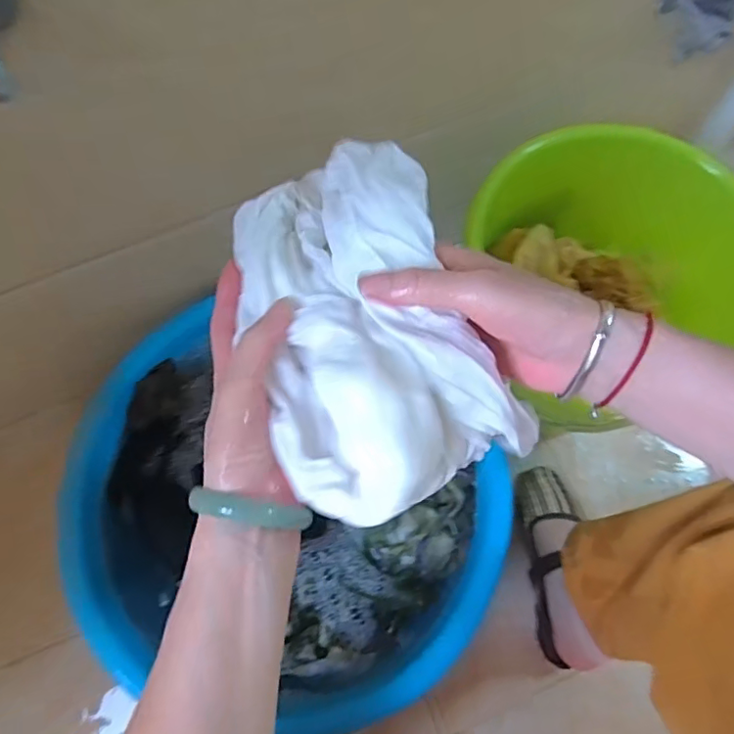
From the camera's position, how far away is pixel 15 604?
2.545ft

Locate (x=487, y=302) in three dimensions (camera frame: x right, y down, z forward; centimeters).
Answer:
(6.0, -3.2, 27.2)

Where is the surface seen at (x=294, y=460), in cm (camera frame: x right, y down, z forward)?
(-3.8, 4.9, 28.8)

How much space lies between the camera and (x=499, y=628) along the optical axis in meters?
0.72

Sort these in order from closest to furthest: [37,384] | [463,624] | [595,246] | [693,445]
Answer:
[693,445] < [463,624] < [595,246] < [37,384]

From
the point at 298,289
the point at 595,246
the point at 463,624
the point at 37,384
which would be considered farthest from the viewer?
the point at 37,384

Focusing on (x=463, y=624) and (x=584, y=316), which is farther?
(x=463, y=624)

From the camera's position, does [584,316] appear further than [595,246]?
No

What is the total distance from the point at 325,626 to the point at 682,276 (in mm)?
556

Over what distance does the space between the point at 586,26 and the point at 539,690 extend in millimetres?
847

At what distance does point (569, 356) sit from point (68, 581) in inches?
22.88

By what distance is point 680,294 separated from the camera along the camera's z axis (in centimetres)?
63.2

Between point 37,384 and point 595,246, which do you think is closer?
point 595,246

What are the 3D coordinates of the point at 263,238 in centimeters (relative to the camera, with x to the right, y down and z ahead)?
(-6.4, -8.0, 34.4)

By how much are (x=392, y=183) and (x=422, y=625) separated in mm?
480

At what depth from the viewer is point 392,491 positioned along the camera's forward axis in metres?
0.27

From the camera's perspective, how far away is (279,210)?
36.1cm

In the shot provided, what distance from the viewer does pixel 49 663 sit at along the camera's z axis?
74.7 centimetres

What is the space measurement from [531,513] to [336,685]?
0.32m

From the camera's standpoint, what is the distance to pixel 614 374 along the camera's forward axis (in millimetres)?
279

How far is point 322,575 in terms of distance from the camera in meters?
0.61

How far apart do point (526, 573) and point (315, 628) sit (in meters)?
0.29

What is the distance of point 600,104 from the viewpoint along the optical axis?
773mm
